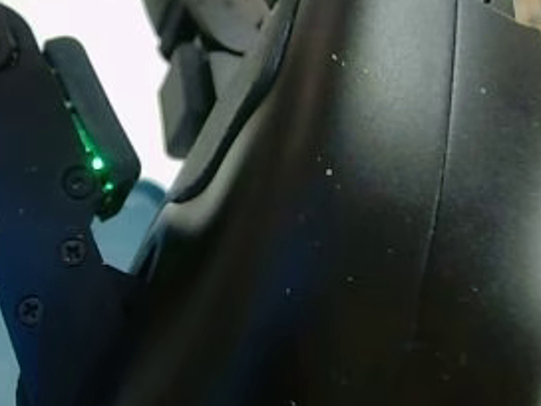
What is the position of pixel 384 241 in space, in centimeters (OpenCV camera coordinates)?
(1.0, 0.3, 6.0)

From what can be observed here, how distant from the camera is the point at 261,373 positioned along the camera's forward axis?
0.056 m

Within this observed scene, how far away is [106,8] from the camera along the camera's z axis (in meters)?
0.412

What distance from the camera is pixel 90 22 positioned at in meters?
0.393

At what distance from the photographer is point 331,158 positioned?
2.33 inches

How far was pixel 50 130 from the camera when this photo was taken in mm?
70

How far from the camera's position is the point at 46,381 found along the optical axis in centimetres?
6.5

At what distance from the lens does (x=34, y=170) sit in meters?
0.068

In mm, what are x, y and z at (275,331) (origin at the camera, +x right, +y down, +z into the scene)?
(0, 11, 56)

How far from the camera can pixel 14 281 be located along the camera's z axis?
2.59 inches

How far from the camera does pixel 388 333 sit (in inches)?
2.30

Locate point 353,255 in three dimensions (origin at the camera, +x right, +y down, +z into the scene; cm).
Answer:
(0.7, 0.4, 5.8)
